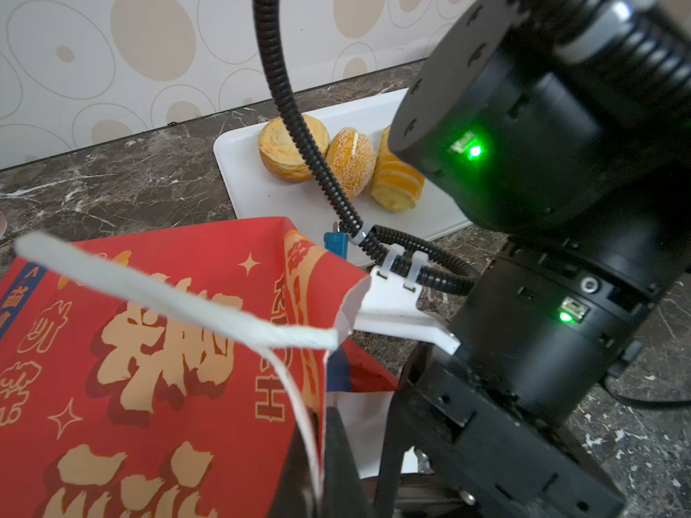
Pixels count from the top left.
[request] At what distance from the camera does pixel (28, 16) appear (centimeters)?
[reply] Looks like 30.0 cm.
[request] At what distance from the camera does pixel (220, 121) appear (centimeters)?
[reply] Looks like 44.4 cm.
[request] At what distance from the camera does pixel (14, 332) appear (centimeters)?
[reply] Looks like 18.2 cm.
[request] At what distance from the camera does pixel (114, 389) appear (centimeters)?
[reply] Looks like 14.5 cm.
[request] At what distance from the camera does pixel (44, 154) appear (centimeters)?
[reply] Looks like 38.9 cm.
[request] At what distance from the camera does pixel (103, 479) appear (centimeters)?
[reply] Looks like 12.2 cm.
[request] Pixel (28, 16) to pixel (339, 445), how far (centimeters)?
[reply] approx 52.6 cm
